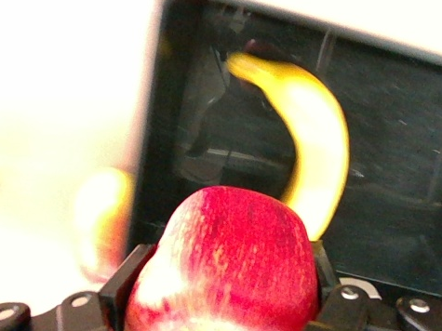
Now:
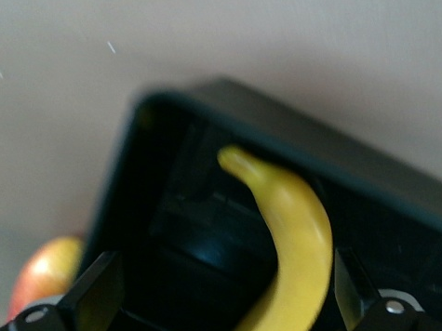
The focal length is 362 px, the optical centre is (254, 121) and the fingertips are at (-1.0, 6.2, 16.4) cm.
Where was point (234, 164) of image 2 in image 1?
[246, 69]
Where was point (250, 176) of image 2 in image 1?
[261, 76]
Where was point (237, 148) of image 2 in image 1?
[242, 54]
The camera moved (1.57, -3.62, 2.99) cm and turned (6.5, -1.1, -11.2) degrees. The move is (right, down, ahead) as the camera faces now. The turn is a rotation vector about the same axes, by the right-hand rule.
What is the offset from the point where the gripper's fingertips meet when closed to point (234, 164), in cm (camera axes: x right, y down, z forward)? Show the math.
Same point in image 1: (246, 69)
Lens distortion: small
With the camera's turn undone = (246, 69) rotated by (-6.5, 1.1, 11.2) degrees = (259, 110)
Disparity in y = 110 - 164 = -54 px
Pixels from centre = 110 - 121 = -11 px
Depth = (focal length * move down - pixels from centre * move ahead) / disparity = (362 * (-3.62) - (-11) * 2.99) / (-54) = (-1310.44 - (-32.89)) / (-54) = -1277.55 / (-54) = 23.7 cm
Right of the camera = (x - centre x) * depth / focal length = (234 - 254) * 23.7 / 362 = -1.3 cm
Down from the camera = (y - centre y) * depth / focal length = (164 - 121) * 23.7 / 362 = 2.8 cm
Offset = (right, down, depth) - fingertips = (-1.3, 2.8, 23.7) - (-1.0, 6.2, 16.4) = (-0.3, -3.4, 7.3) cm
Between the fingers? no
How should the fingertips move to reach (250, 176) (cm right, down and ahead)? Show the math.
Same point in image 1: (261, 76)
Lens distortion: small
With the camera's turn undone = (261, 76) rotated by (-6.5, 1.1, 11.2) degrees = (272, 120)
Disparity in y = 120 - 176 = -56 px
Pixels from centre = 120 - 121 = -1 px
Depth = (focal length * move down - pixels from centre * move ahead) / disparity = (362 * (-3.62) - (-1) * 2.99) / (-56) = (-1310.44 - (-2.99)) / (-56) = -1307.45 / (-56) = 23.3 cm
Right of the camera = (x - centre x) * depth / focal length = (250 - 254) * 23.3 / 362 = -0.3 cm
Down from the camera = (y - centre y) * depth / focal length = (176 - 121) * 23.3 / 362 = 3.5 cm
Offset = (right, down, depth) - fingertips = (-0.3, 3.5, 23.3) - (-1.0, 6.2, 16.4) = (0.7, -2.7, 6.9) cm
Between the fingers? no
